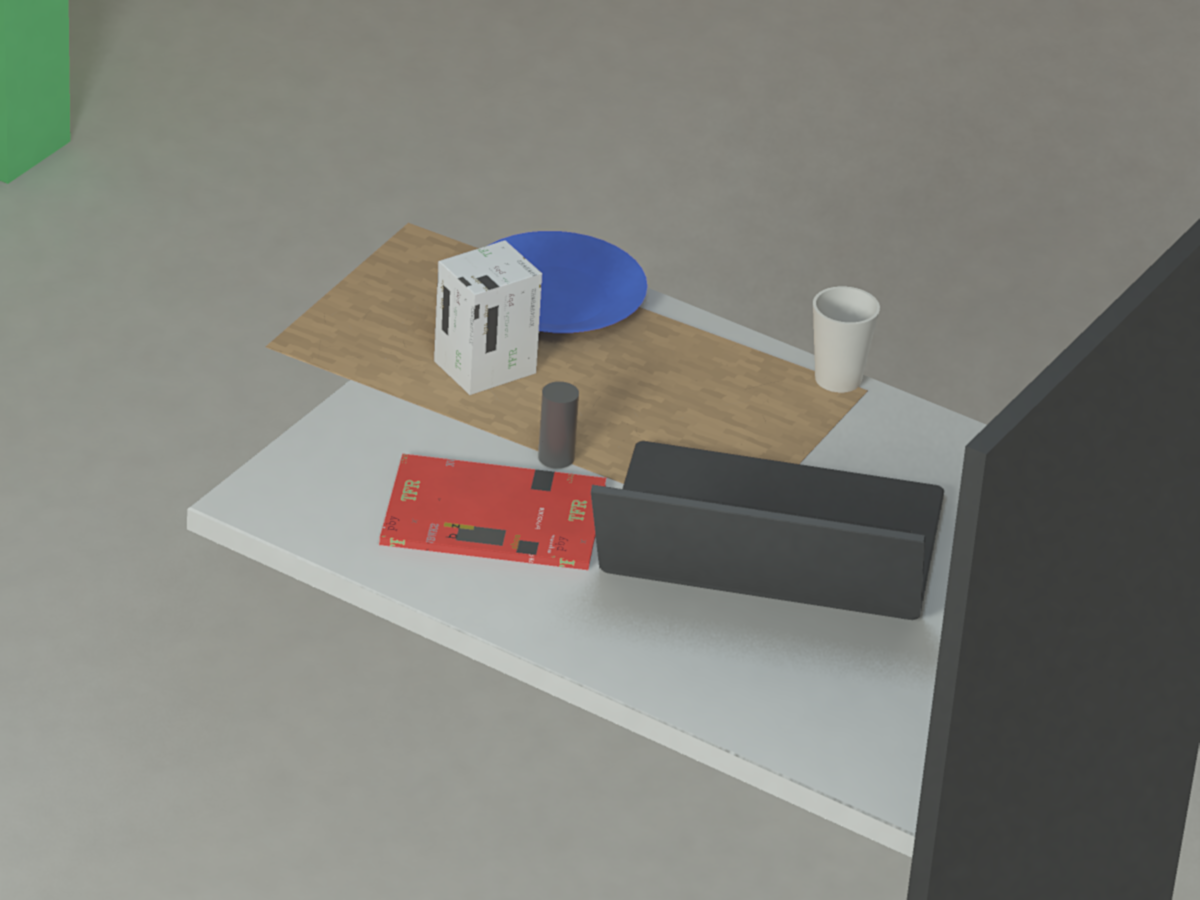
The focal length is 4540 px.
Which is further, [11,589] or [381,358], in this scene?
[11,589]

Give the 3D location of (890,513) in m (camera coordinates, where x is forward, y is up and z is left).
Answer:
(4.434, -0.062, -0.284)

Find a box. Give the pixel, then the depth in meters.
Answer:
[487,317], 4.529 meters

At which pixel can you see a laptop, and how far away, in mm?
(768, 538), 4195 mm

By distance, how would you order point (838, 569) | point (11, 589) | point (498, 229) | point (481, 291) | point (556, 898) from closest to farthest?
point (838, 569) → point (481, 291) → point (556, 898) → point (11, 589) → point (498, 229)

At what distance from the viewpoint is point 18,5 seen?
6.235 m

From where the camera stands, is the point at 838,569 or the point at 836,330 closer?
the point at 838,569

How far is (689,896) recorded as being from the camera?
524.8 centimetres

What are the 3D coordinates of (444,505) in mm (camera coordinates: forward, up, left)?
(4409, -54, 151)

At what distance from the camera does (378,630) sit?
5.615 m

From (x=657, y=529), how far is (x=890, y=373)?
1943 mm

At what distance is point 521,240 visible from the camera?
15.664 feet

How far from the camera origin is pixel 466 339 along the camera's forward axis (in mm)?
4545

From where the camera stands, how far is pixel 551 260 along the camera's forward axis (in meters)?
4.769

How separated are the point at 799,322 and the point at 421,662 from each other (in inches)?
36.32

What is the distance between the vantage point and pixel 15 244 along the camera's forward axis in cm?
626.0

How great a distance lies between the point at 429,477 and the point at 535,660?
0.944 feet

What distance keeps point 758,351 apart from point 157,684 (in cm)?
115.8

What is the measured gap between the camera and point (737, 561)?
13.984 feet
